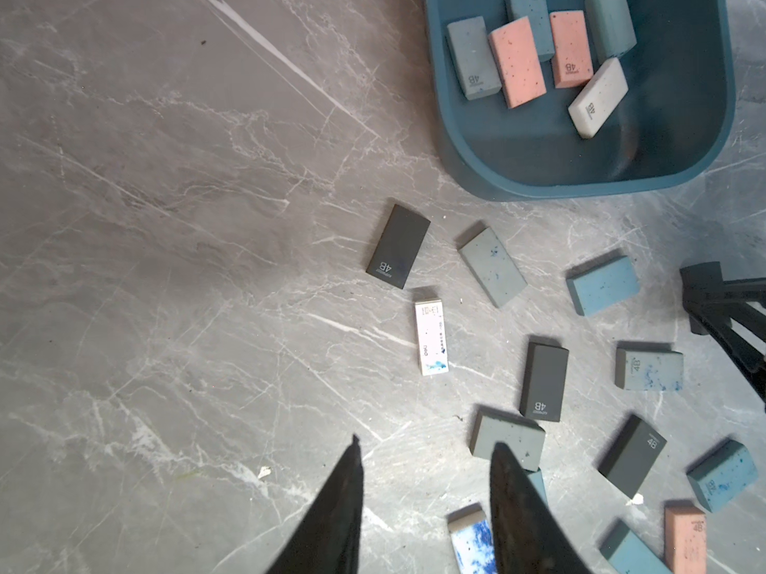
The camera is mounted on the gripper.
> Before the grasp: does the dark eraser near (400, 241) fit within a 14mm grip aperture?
nope
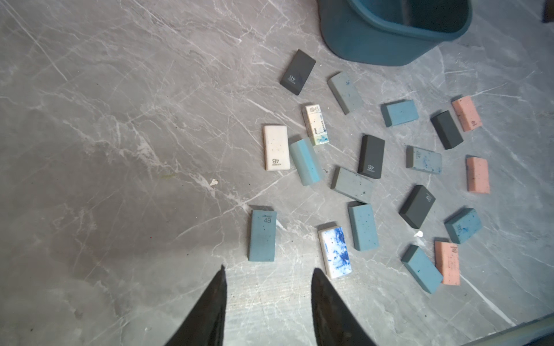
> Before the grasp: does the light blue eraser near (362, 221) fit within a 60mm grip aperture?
yep
